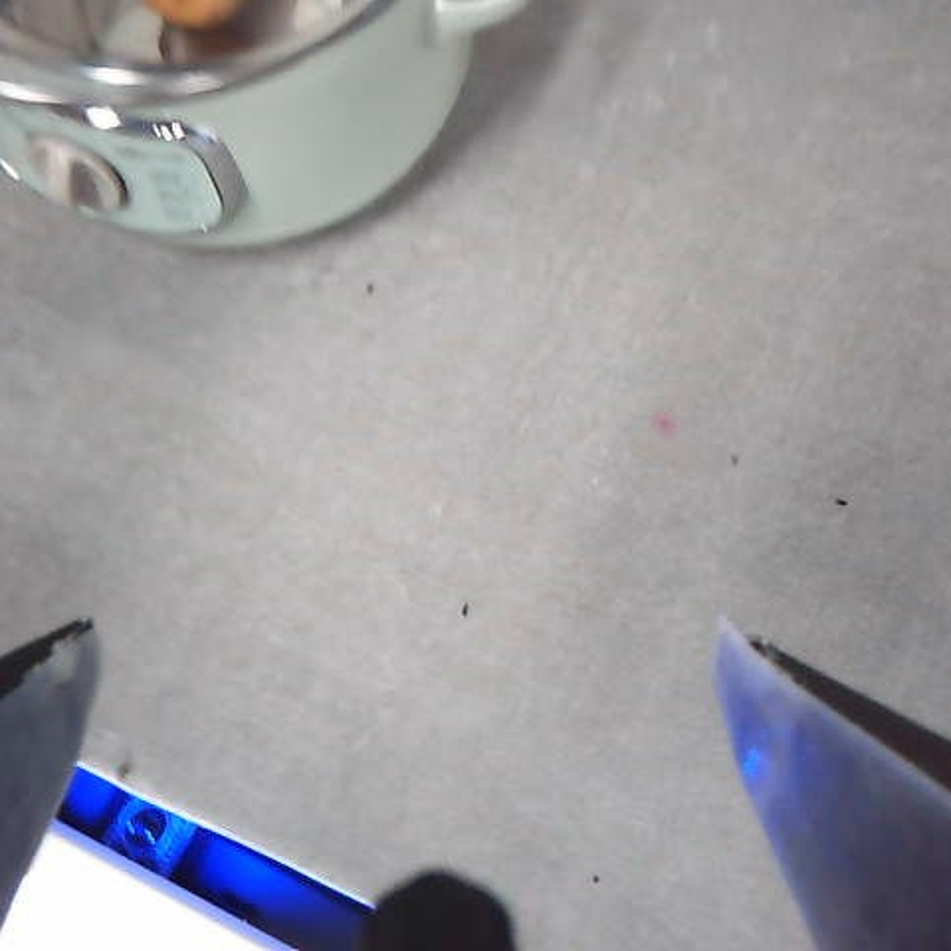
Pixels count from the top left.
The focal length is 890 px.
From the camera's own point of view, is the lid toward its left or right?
Left
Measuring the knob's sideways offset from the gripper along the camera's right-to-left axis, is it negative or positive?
Positive
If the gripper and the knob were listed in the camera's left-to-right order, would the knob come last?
No
